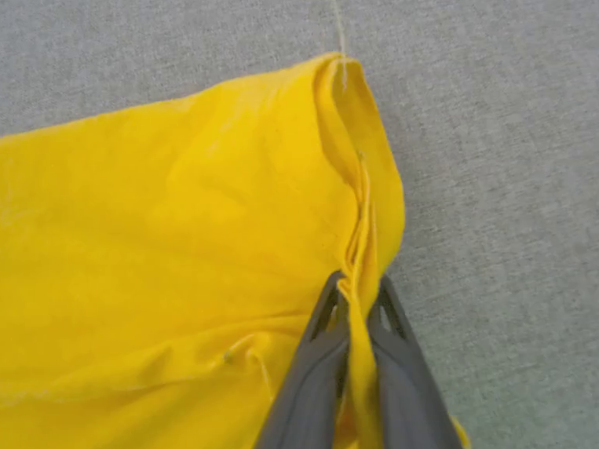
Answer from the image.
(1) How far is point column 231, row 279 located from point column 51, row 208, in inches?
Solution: 2.8
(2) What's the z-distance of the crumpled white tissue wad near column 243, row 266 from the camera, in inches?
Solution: No crumpled white tissue wad in view.
